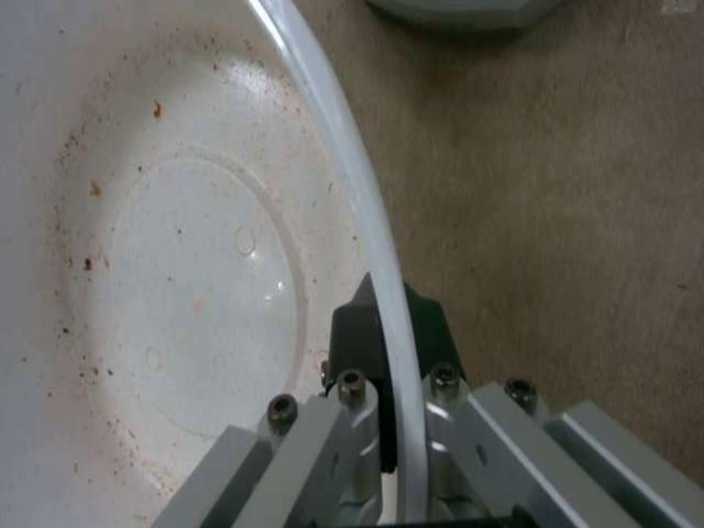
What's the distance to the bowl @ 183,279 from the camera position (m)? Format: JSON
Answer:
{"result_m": 0.171}
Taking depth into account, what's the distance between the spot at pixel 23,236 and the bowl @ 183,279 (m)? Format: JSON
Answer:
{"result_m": 0.080}
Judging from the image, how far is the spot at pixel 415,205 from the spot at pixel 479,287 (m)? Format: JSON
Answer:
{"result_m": 0.166}
